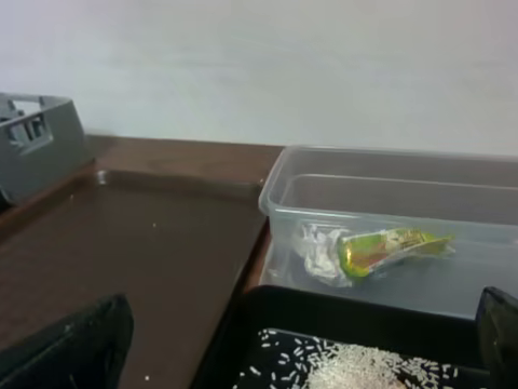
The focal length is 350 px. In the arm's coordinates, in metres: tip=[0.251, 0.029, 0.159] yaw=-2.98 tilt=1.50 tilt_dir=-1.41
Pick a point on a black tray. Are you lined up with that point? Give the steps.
Black tray: pixel (413, 334)
Where the gripper would land if lowered straight down: below the image
Offset right in the image ≈ 0.083 m
Offset up in the image ≈ 0.110 m
Image right, in the arm's axes = (cos(yaw), sin(yaw)) = (cos(-2.98), sin(-2.98)) = (-0.987, -0.161)
Image up, in the arm's axes = (-sin(yaw), cos(yaw)) = (0.161, -0.987)
Move = offset right × image right + offset up × image up = 0.083 × (-0.987, -0.161) + 0.110 × (0.161, -0.987) = (-0.064, -0.122) m
Target = tip + move = (0.251, 0.029) + (-0.064, -0.122) = (0.187, -0.093) m
Distance to move = √((-0.064)² + (-0.122)²) = 0.138 m
Lined up (within 0.02 m)? 0.138 ≥ 0.02, so no
